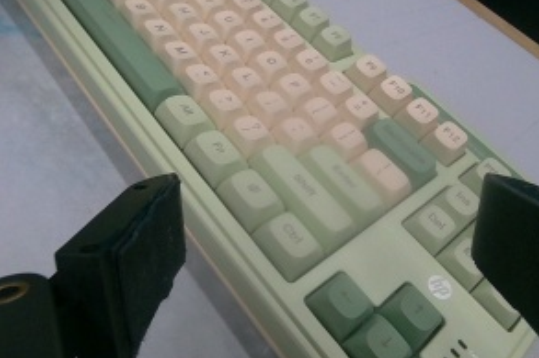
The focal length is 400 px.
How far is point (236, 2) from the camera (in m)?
0.223
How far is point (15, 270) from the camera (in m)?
0.137
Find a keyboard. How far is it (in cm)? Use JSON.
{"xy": [328, 164], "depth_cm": 17.0}
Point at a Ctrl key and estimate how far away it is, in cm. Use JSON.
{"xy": [287, 245], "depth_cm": 14.2}
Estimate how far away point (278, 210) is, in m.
0.152
